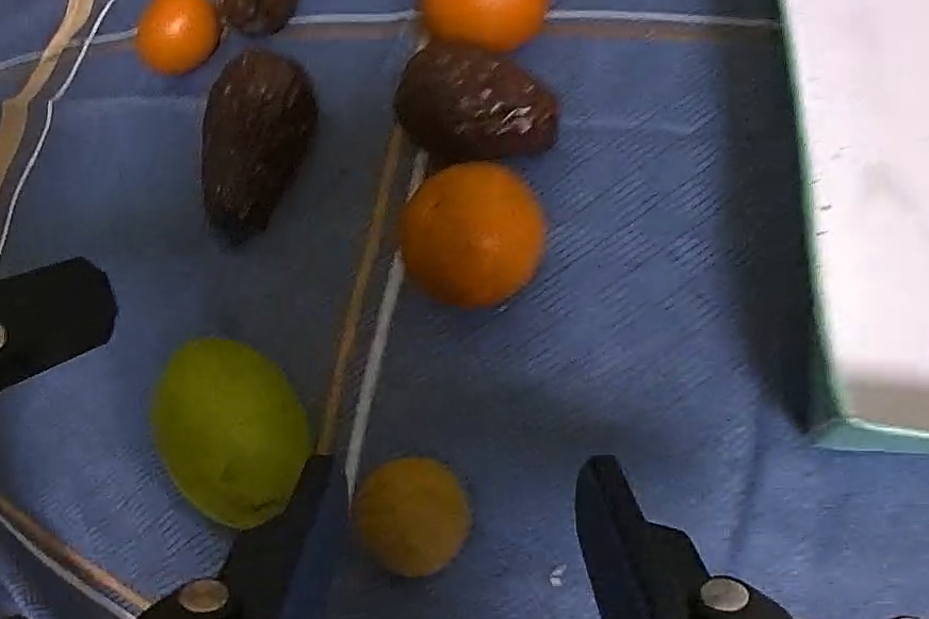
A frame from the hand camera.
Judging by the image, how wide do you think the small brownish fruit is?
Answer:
Looks like 28 mm.
